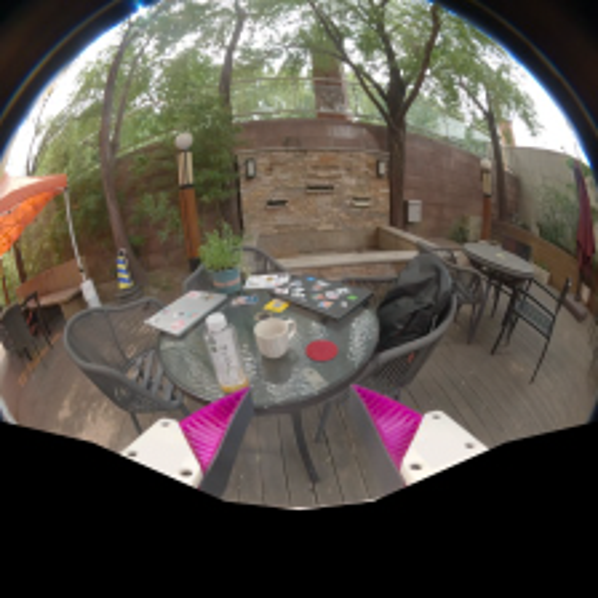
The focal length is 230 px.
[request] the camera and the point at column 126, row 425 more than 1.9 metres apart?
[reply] No.
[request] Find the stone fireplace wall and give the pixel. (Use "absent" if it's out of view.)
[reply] column 313, row 182
